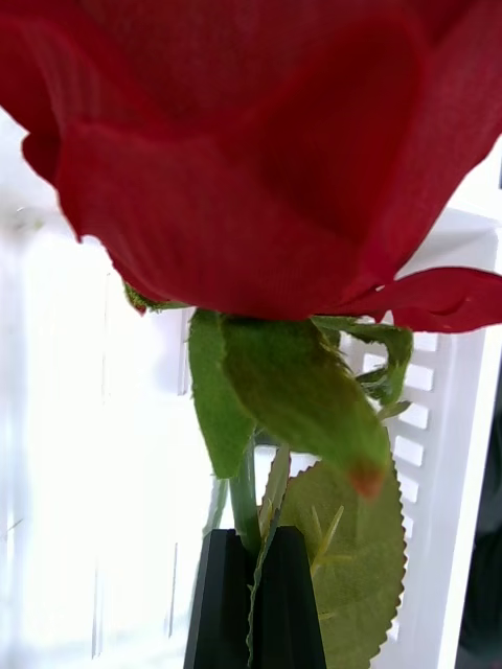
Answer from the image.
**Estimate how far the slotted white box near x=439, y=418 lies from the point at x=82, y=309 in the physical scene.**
22.8 cm.

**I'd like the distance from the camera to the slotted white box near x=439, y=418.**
25.5 cm.

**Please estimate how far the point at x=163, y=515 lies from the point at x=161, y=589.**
5.2 cm.

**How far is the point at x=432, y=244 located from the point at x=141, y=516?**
24.5 cm.

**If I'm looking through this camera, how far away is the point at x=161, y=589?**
27.6 cm.

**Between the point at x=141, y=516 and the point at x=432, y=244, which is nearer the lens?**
The point at x=432, y=244.

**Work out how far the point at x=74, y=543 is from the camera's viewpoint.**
25.5 cm.

